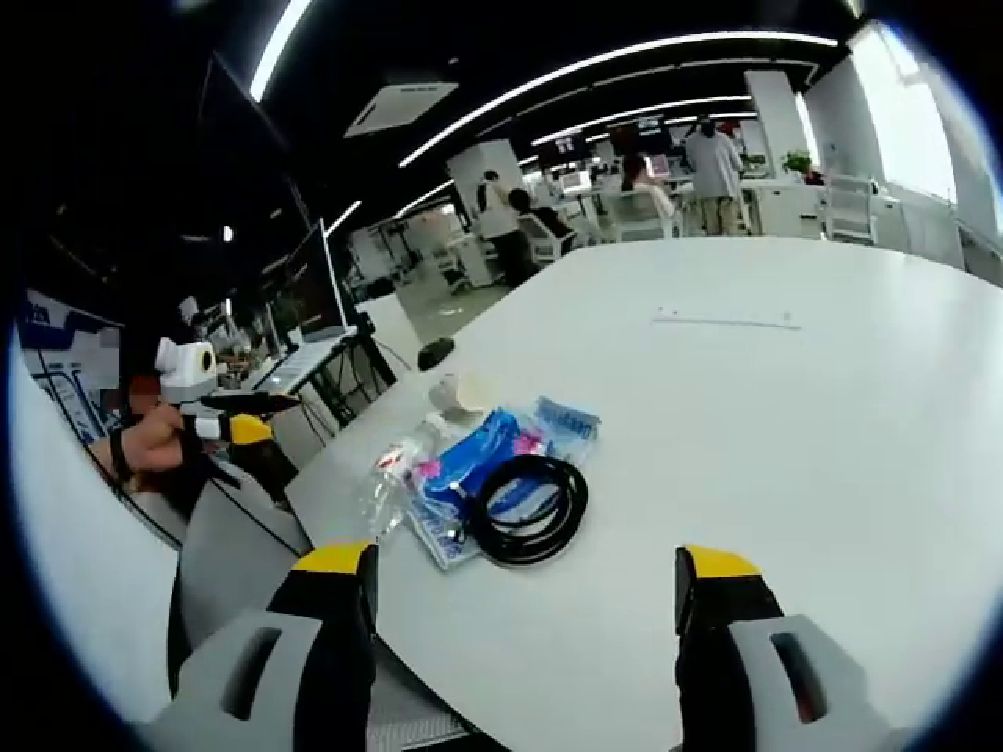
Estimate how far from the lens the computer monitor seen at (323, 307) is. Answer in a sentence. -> The computer monitor seen at (323, 307) appears at a camera distance of 0.606 metres.
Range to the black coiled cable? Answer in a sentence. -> Seen from the camera, the black coiled cable lies at a depth of 0.258 metres.
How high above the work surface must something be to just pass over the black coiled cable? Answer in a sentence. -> Measured up from the work surface, the highest point of the black coiled cable is at 0.026 metres.
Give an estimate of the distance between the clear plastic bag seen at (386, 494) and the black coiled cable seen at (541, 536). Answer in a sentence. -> Between the clear plastic bag seen at (386, 494) and the black coiled cable seen at (541, 536), the distance is 0.231 metres.
